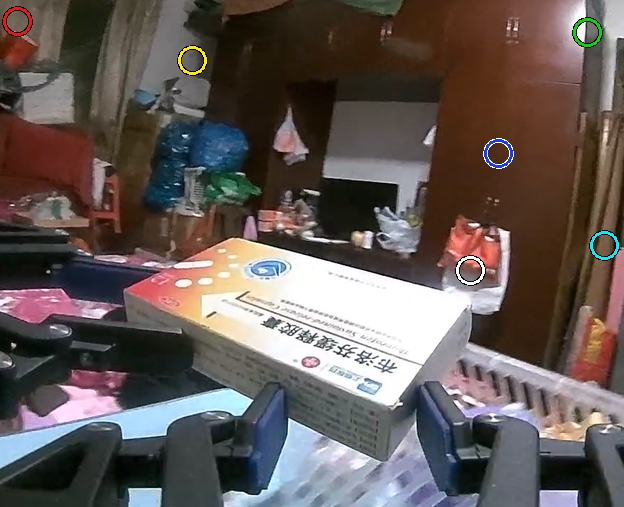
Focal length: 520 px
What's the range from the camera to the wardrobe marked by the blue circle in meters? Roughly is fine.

About 2.5 meters.

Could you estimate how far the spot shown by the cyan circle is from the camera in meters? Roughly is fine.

About 2.4 meters.

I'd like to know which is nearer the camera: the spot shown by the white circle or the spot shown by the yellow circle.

The spot shown by the white circle.

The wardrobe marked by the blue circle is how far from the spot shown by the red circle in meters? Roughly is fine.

About 3.2 meters.

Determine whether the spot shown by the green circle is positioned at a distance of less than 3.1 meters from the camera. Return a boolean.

True

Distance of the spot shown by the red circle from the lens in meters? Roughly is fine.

About 2.9 meters.

